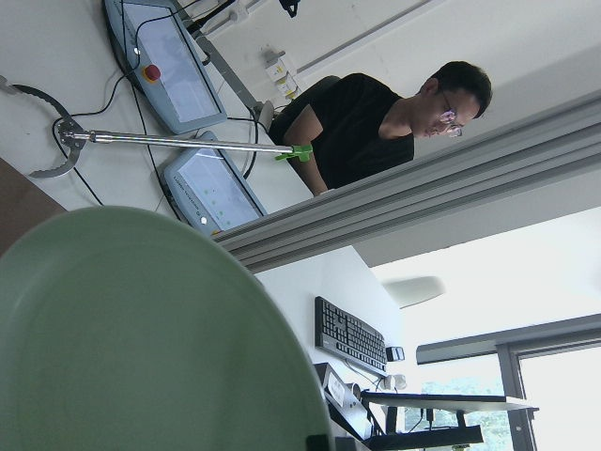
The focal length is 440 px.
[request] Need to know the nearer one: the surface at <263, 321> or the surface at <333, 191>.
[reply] surface at <263, 321>
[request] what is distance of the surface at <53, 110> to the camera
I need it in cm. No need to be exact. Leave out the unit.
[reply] 71
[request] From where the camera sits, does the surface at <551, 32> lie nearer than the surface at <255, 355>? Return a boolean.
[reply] false
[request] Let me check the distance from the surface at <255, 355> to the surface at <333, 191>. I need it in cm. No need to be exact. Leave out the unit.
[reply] 29
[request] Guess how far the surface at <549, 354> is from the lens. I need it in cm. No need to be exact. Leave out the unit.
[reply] 288
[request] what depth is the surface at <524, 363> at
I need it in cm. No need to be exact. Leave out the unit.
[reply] 294
